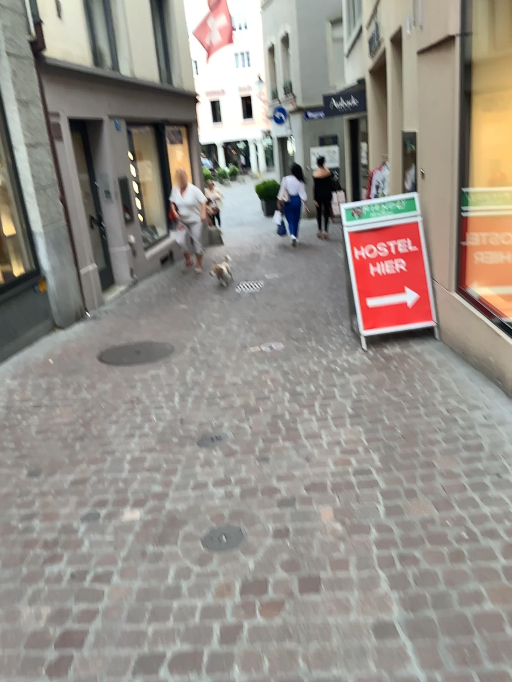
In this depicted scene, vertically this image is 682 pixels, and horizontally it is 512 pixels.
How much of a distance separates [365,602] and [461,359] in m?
2.49

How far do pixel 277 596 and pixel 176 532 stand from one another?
24.4 inches

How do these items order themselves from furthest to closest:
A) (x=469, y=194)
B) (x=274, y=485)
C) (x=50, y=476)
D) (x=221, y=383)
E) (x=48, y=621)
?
(x=469, y=194)
(x=221, y=383)
(x=50, y=476)
(x=274, y=485)
(x=48, y=621)

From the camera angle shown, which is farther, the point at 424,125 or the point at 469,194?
the point at 469,194

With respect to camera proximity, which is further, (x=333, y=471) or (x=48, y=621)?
(x=333, y=471)

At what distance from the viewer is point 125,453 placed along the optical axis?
3.26 meters

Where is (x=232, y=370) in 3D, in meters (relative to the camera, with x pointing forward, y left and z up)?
(4.45, 0.18, -0.29)

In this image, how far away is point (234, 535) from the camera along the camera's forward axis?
243cm

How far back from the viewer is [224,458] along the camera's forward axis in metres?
3.09

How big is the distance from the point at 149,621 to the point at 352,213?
3604mm

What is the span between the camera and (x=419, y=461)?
9.18 ft

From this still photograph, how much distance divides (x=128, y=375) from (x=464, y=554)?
3052mm

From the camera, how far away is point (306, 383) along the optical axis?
13.1 feet

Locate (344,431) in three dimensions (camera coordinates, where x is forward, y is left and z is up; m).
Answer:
(3.21, -0.50, -0.55)

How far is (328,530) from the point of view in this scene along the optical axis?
238cm

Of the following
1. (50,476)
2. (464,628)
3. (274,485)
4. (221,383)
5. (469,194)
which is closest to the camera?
(464,628)

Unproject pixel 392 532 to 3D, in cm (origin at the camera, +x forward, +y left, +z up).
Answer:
(231, -56, -81)

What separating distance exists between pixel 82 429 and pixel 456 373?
2472mm

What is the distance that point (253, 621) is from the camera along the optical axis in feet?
6.39

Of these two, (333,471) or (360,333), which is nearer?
(333,471)

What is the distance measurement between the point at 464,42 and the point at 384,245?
1534 millimetres

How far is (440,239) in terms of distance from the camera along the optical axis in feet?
14.3

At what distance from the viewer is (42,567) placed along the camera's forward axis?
2.34 meters
